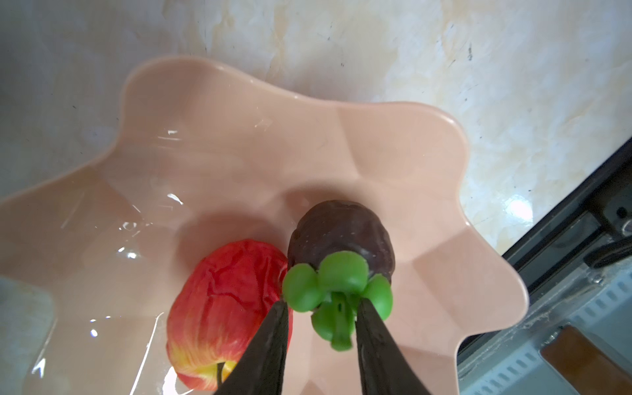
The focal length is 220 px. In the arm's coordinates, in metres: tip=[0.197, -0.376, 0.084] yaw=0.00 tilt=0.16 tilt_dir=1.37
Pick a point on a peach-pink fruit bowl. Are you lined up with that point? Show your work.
Peach-pink fruit bowl: pixel (239, 154)
Going straight down, the gripper lands at: (318, 315)
Error right in the image ≈ -0.039 m
Error up in the image ≈ 0.058 m
Image right, in the arm's axes = (cos(yaw), sin(yaw)) = (cos(0.00), sin(0.00)) = (1.000, 0.000)
Image up, in the arm's axes = (-sin(yaw), cos(yaw)) = (0.000, 1.000)
Move = error right × image right + error up × image up = -0.039 × (1.000, 0.000) + 0.058 × (0.000, 1.000) = (-0.039, 0.058) m
New position = tip + move = (0.197, -0.376) + (-0.039, 0.058) = (0.158, -0.318) m
Distance to move = √((-0.039)² + 0.058²) = 0.070 m
Lined up (within 0.02 m)? 0.070 ≥ 0.02, so no
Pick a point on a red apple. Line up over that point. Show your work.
Red apple: pixel (222, 308)
Going straight down, the gripper lands at: (318, 315)
Error right in the image ≈ -0.045 m
Error up in the image ≈ -0.007 m, ignoring height (the point only appears above the landing spot because of the viewpoint)
Image right, in the arm's axes = (cos(yaw), sin(yaw)) = (cos(0.00), sin(0.00)) = (1.000, 0.000)
Image up, in the arm's axes = (-sin(yaw), cos(yaw)) = (0.000, 1.000)
Move = error right × image right + error up × image up = -0.045 × (1.000, 0.000) + (-0.007) × (0.000, 1.000) = (-0.045, -0.007) m
New position = tip + move = (0.197, -0.376) + (-0.045, -0.007) = (0.152, -0.383) m
Distance to move = √((-0.045)² + (-0.007)²) = 0.046 m
Lined up before the move (within 0.02 m)? 0.046 ≥ 0.02, so no
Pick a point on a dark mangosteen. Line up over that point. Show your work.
Dark mangosteen: pixel (338, 232)
Going straight down, the gripper lands at: (318, 315)
Error right in the image ≈ 0.011 m
Error up in the image ≈ 0.027 m
Image right, in the arm's axes = (cos(yaw), sin(yaw)) = (cos(0.00), sin(0.00)) = (1.000, 0.000)
Image up, in the arm's axes = (-sin(yaw), cos(yaw)) = (0.000, 1.000)
Move = error right × image right + error up × image up = 0.011 × (1.000, 0.000) + 0.027 × (0.000, 1.000) = (0.011, 0.027) m
New position = tip + move = (0.197, -0.376) + (0.011, 0.027) = (0.208, -0.349) m
Distance to move = √(0.011² + 0.027²) = 0.029 m
Lined up before the move (within 0.02 m)? 0.029 ≥ 0.02, so no
